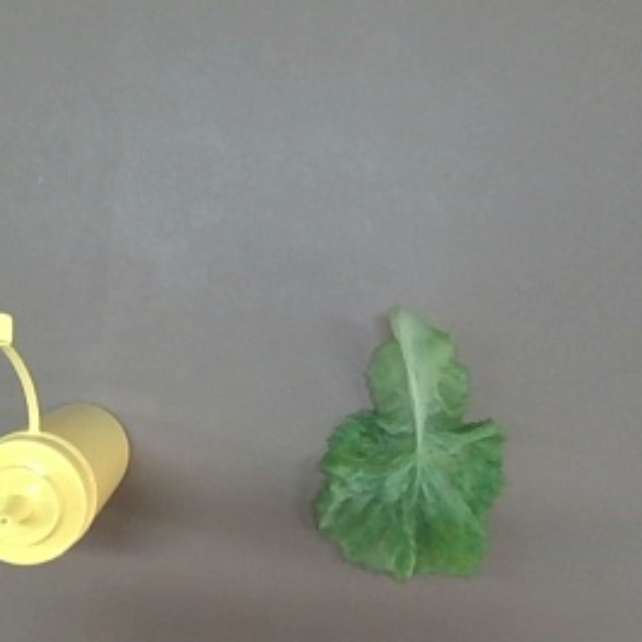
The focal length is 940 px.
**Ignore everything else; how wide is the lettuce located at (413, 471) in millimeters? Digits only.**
108

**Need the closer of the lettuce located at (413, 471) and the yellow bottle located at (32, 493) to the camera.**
yellow bottle

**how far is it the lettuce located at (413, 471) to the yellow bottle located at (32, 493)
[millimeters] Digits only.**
258

